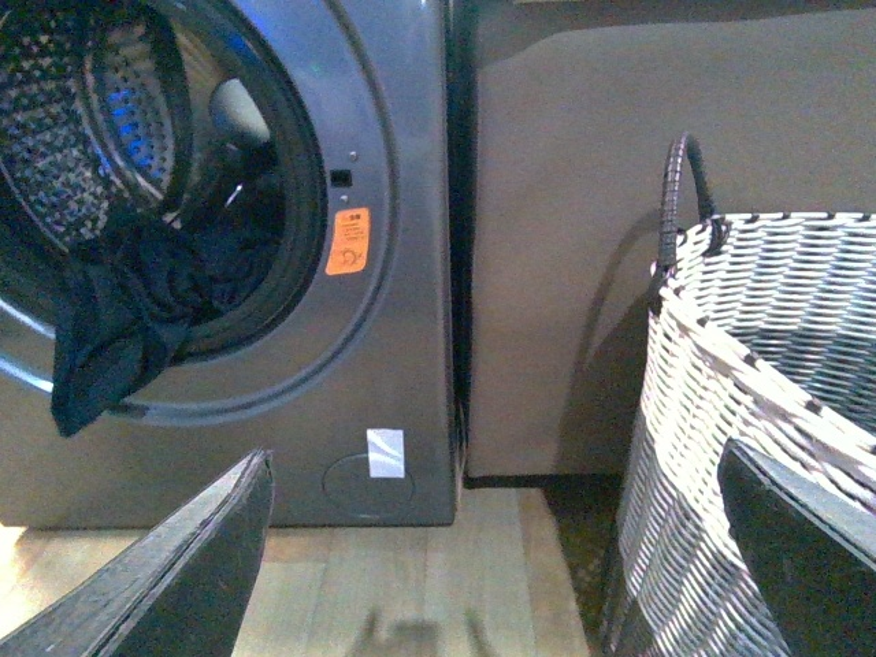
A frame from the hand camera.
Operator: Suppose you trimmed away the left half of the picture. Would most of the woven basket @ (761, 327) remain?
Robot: yes
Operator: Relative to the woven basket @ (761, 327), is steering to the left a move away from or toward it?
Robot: away from
